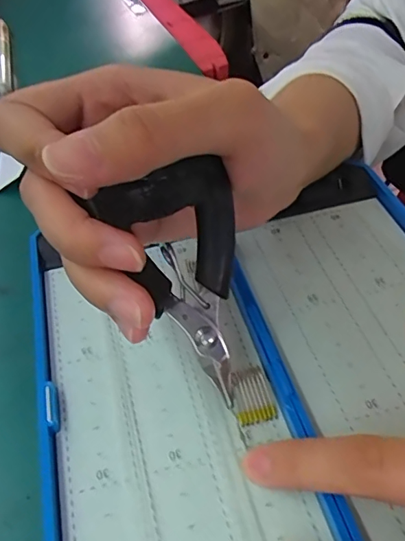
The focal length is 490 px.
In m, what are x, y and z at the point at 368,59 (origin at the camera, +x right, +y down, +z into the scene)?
(0.090, -0.115, 0.274)

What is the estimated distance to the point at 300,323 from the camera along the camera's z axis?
206 millimetres

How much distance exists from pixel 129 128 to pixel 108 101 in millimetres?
36

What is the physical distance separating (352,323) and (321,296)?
0.017m

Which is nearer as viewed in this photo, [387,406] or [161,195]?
[161,195]

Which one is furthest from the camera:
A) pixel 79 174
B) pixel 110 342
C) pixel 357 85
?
pixel 357 85

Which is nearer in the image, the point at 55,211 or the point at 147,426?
the point at 55,211

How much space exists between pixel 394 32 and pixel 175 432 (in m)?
0.280

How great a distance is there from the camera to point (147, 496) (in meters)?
0.162

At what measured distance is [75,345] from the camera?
0.203 meters

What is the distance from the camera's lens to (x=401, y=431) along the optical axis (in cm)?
17.4

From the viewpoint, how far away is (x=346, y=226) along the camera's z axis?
24.4 cm

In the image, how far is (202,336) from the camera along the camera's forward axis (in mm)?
167

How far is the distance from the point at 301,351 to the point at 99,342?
8.2 centimetres

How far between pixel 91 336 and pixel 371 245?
0.442 ft

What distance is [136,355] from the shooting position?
199 millimetres

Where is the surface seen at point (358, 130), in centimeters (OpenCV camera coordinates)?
(8.0, -7.2, 25.9)

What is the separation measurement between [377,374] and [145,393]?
88 mm

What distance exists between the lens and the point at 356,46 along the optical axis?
10.94 inches

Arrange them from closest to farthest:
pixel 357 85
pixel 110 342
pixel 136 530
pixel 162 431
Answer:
pixel 136 530 < pixel 162 431 < pixel 110 342 < pixel 357 85

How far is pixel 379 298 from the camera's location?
0.698ft

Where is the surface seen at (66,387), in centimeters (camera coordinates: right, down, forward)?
(-5.3, 4.6, 19.0)

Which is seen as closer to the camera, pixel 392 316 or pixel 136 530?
pixel 136 530
